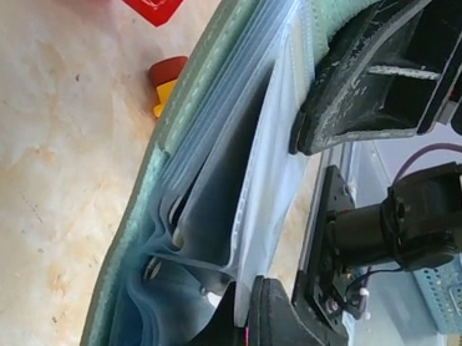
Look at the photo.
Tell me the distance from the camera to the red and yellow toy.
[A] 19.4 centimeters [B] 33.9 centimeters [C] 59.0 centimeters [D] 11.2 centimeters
B

